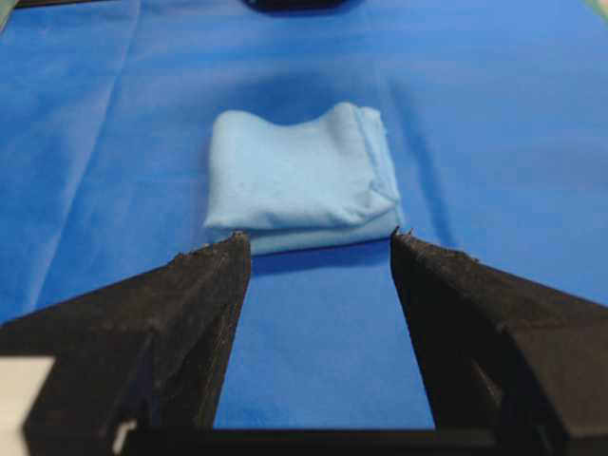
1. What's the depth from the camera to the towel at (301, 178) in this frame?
Approximately 456 millimetres.
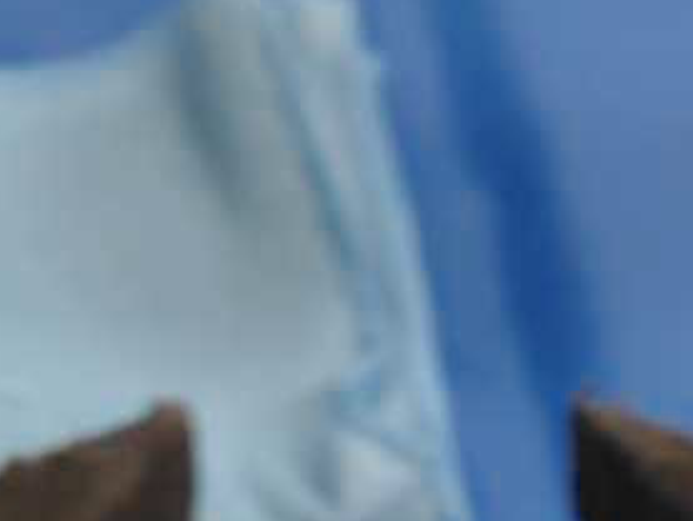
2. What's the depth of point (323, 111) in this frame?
Approximately 359 millimetres.
